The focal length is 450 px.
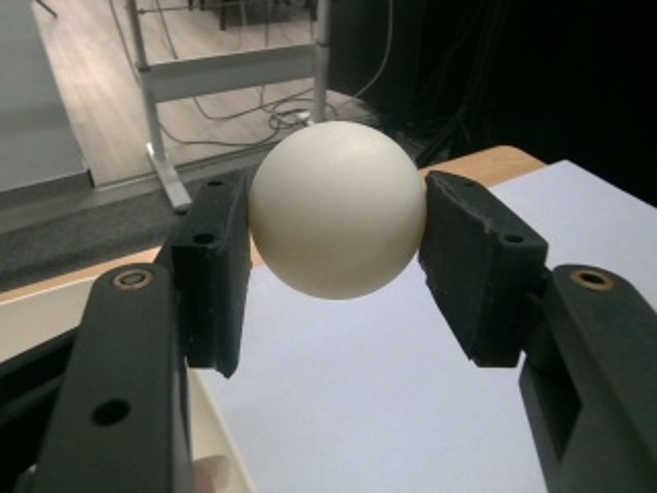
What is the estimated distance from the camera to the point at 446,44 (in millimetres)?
1713

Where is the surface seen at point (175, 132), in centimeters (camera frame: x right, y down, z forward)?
(-72.8, -54.1, 208.0)

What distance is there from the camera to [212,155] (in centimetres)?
195.1

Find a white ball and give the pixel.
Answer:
(335, 210)

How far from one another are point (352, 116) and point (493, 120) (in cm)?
85.5

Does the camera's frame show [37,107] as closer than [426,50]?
Yes

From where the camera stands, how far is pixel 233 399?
335 mm

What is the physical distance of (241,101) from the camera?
7.960 ft

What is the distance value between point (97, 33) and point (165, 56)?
2.594ft

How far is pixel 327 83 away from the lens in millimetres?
2052

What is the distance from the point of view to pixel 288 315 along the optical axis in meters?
0.405

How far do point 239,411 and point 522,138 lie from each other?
1531 mm

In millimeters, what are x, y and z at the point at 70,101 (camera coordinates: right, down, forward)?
(-1361, -764, 2275)

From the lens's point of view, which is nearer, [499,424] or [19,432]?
[19,432]

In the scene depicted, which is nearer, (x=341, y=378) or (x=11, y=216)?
(x=341, y=378)

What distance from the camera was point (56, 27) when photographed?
3238mm

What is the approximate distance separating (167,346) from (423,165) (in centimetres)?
174.4

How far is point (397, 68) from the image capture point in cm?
192.2
